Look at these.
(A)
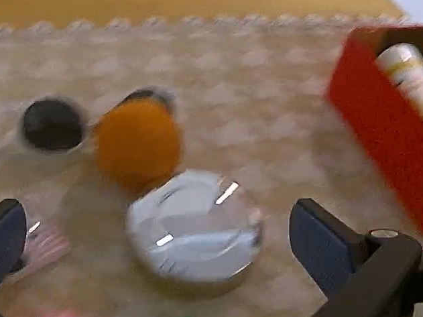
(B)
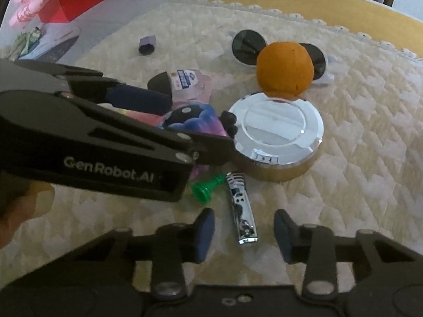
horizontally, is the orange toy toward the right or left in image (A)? left
